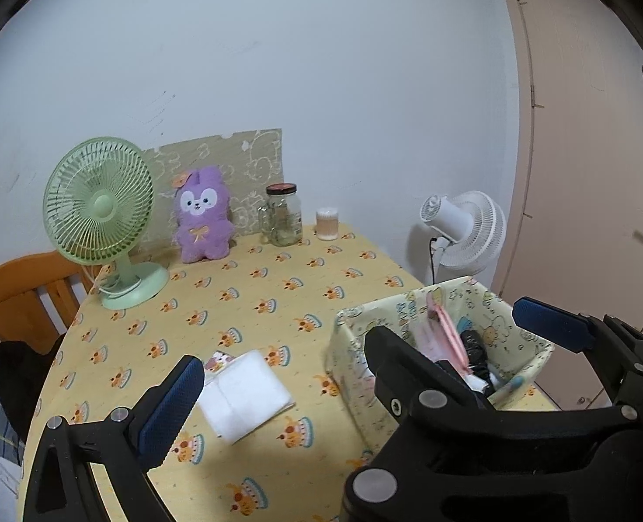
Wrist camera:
- How far is the yellow tablecloth at pixel (232, 299) away from the white floor fan at pixel (468, 233)? I need it in centimeters.
- 68.8 cm
- Between the point at (475, 265) and the green desk fan at pixel (101, 212), what's the distance? I need it in centimeters.
- 89.1 cm
- I'm trying to figure out how much farther back the small white container at pixel (327, 223) is than the green desk fan at pixel (101, 212). Any idea? I need it in centimeters.
- 34.4 cm
- Compare the depth of the white floor fan at pixel (468, 233) and the yellow tablecloth at pixel (232, 299). Which is farther?
- The white floor fan
- Which is nearer to us in this shot, the point at (475, 265) or the folded white cloth at pixel (245, 397)?
- The folded white cloth at pixel (245, 397)
- Of the point at (404, 95) and the point at (523, 340), is the latter farther from the camera? (yes/no)
- No
- Please tell me the depth of the point at (243, 466) as seen from the camera. I need it in centimeters.
- 19.5 cm
- How far is the point at (415, 271) from where the picture was taken? I need it in centimeters.
- 102.1 cm
